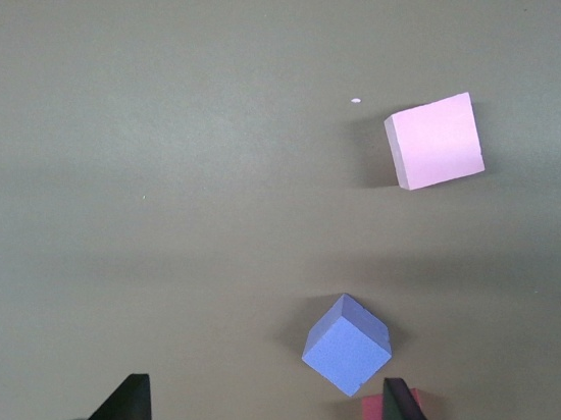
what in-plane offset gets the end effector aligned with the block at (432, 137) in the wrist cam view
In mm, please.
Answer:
Approximately 120 mm to the right and 137 mm up.
